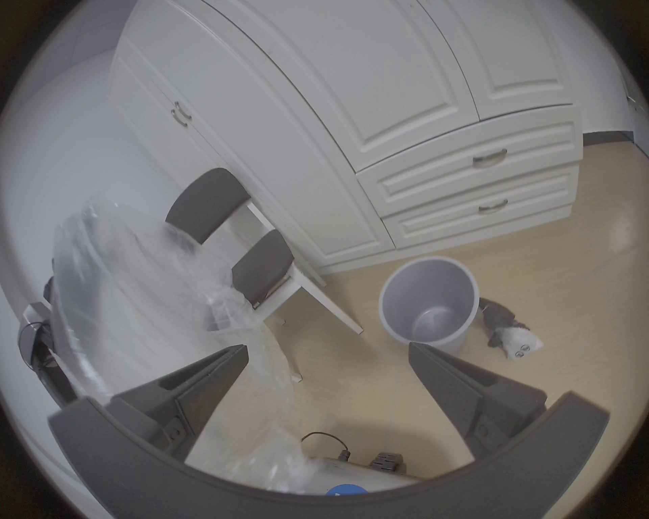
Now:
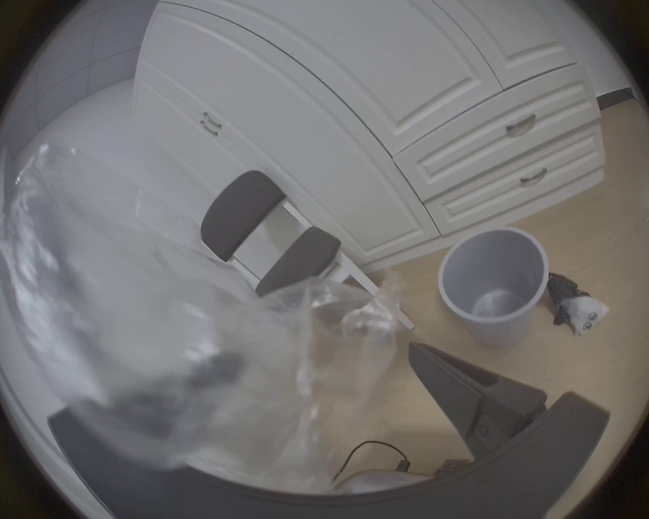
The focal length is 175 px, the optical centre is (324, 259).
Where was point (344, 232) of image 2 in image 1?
[305, 235]
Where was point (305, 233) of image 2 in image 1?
[267, 235]
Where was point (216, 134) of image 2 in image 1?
[186, 125]
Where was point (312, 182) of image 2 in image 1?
[276, 186]
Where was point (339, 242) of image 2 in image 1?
[292, 256]
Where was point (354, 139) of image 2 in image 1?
[320, 151]
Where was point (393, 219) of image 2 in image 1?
[352, 229]
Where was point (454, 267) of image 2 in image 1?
[397, 287]
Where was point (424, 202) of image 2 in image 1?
[382, 217]
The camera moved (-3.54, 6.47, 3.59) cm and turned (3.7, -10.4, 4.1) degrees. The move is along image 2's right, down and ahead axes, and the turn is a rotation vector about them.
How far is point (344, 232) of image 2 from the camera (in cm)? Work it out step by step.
In image 1: (305, 235)
Lens distortion: small
With the camera's turn undone = (305, 235) rotated by (-3.7, 10.4, -4.1) degrees = (336, 247)
Parallax in y = 247 − 232 = 15 px
Pixels from centre = 247 − 259 = -12 px
Depth = (focal length × move down − pixels from centre × move ahead) ÷ parallax = (175 × 6.47 − (-12) × 3.59) ÷ 15 = (1132.25 − (-43.08)) ÷ 15 = 1175.33 ÷ 15 = 78.4 cm
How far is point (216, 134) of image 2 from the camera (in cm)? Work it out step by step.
In image 1: (186, 125)
Lens distortion: too large to triangulate
Depth ≈ 56.4 cm
